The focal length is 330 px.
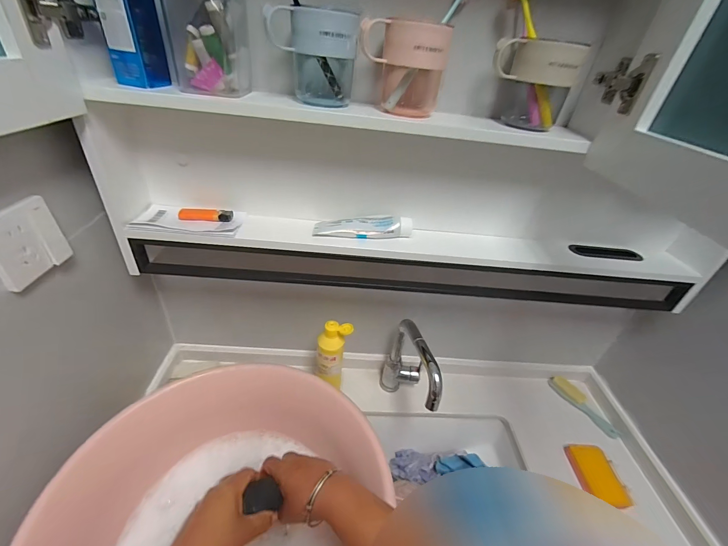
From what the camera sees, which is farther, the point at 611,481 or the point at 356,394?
the point at 356,394

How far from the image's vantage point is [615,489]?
609 millimetres

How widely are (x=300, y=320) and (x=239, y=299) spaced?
0.543 feet

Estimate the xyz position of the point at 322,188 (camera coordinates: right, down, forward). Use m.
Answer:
(-0.093, -0.192, 0.748)

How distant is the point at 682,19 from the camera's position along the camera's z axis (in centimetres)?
33.2

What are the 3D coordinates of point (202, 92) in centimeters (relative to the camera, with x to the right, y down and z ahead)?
(-21.0, -23.4, 43.0)

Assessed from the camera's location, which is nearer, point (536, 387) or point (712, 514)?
point (712, 514)

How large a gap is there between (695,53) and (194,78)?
560 millimetres

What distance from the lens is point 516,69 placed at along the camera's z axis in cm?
43.6

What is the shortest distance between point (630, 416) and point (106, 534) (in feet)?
3.116

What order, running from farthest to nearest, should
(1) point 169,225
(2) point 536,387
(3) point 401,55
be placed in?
(2) point 536,387, (1) point 169,225, (3) point 401,55

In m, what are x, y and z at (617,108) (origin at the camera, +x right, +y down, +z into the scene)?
(0.309, -0.201, 0.403)

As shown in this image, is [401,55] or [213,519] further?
[401,55]

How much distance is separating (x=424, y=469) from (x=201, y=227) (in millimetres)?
668

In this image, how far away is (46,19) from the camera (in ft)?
1.126

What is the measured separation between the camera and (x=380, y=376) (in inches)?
31.26

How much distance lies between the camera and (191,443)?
0.561m

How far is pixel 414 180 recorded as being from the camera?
72.3cm

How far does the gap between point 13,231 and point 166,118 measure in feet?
0.863

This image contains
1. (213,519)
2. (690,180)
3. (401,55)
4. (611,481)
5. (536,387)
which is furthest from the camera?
(536,387)

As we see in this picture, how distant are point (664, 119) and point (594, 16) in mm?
194

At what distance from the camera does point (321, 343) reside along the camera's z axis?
0.632 metres

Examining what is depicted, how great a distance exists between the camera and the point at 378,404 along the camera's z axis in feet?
2.586
